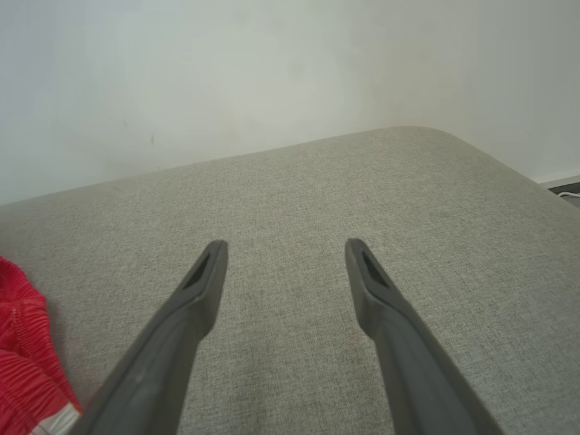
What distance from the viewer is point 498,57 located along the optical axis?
0.518 m

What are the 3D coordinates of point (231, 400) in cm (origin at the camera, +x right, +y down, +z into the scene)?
(-2.9, 9.2, 14.7)

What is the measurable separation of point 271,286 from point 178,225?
11.4 centimetres

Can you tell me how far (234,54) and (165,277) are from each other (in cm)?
39.0

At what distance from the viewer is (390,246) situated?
21.5 centimetres

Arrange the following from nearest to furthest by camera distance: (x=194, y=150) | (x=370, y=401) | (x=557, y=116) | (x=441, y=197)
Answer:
(x=370, y=401) < (x=441, y=197) < (x=194, y=150) < (x=557, y=116)

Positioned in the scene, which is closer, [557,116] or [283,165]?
[283,165]

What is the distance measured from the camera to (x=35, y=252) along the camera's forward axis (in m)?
0.258

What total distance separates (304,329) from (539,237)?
185 mm

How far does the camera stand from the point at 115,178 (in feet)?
1.778

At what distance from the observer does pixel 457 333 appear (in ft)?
0.517

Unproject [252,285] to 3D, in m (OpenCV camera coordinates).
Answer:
(-0.025, 0.046, 0.200)

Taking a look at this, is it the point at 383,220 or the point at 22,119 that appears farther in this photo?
the point at 22,119

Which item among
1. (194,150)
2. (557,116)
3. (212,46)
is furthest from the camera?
(557,116)

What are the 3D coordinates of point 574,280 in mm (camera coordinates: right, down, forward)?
(178, 40, 175)

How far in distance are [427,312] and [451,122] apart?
534mm

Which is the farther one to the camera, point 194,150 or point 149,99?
point 194,150

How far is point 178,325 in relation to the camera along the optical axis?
0.075m

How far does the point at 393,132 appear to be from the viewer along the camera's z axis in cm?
41.8

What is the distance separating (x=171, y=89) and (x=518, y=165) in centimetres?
74.4

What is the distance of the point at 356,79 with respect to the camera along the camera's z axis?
510 millimetres

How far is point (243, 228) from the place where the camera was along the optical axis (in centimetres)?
24.9

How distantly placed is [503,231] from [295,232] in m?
0.158
